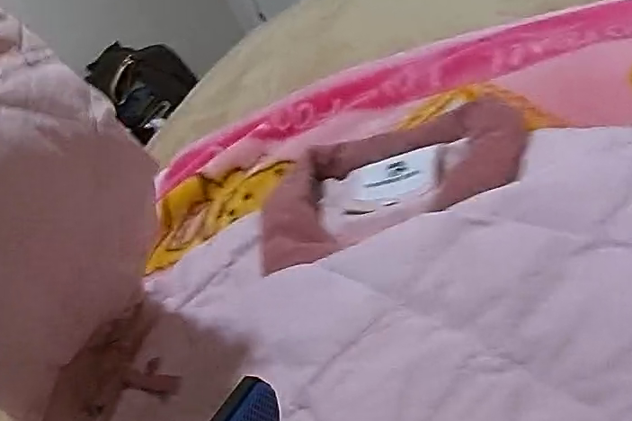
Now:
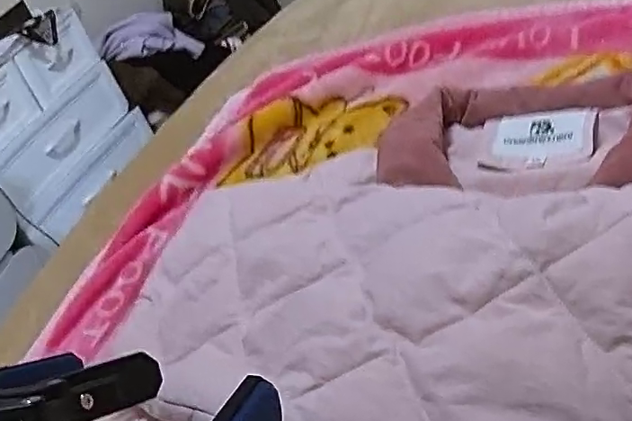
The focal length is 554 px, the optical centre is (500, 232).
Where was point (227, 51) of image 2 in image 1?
[151, 133]
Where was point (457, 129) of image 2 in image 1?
[330, 183]
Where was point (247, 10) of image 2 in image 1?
[167, 89]
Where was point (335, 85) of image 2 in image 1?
[235, 157]
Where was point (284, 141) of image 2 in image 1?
[196, 215]
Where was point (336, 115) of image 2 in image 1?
[237, 184]
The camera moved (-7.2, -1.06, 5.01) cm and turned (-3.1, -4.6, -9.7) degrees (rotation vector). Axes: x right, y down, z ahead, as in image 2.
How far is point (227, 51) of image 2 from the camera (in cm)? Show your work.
Match in image 1: (151, 133)
Lens distortion: too large to triangulate
Depth ≈ 168.0 cm
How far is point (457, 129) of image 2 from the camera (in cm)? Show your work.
Match in image 1: (330, 183)
Lens distortion: too large to triangulate
Depth ≈ 44.9 cm
